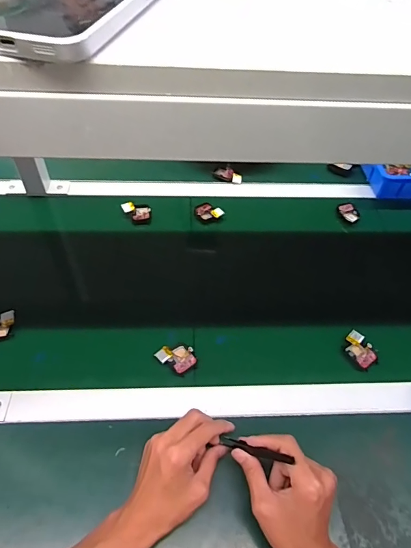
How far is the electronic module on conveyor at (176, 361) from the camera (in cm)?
54.9
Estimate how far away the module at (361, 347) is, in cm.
57.0
